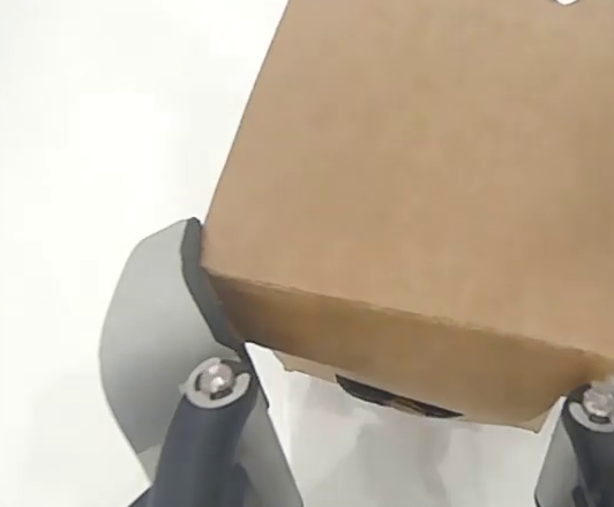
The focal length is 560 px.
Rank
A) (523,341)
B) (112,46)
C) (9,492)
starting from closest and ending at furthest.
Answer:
(523,341), (9,492), (112,46)

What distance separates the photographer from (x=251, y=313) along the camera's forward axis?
0.369 feet

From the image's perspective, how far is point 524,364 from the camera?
0.09 m

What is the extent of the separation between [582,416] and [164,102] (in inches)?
9.17

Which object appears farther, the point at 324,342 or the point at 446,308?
the point at 324,342

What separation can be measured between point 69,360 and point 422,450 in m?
0.13

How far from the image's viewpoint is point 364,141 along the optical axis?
0.11 m

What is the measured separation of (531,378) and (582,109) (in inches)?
2.12

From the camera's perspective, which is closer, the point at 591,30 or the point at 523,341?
the point at 523,341

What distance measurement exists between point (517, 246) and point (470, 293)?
0.040ft

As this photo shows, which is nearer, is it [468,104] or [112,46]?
[468,104]

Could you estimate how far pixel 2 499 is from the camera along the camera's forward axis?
0.652 feet

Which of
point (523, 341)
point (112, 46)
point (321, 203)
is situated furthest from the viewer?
point (112, 46)

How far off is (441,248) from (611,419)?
39 millimetres

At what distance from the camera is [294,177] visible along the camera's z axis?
0.361ft

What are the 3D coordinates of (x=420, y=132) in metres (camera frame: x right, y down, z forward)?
(0.022, -0.024, 0.107)

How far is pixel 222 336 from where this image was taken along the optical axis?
3.85 inches

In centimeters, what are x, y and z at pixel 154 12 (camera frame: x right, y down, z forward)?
(-7.4, -11.9, 29.1)

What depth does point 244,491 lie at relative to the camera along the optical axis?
3.43 inches

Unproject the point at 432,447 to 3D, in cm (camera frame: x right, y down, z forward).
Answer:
(4.2, 6.7, 18.4)

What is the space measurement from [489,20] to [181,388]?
0.317ft

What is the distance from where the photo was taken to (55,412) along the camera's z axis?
0.21 meters

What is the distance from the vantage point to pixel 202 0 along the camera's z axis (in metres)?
0.29
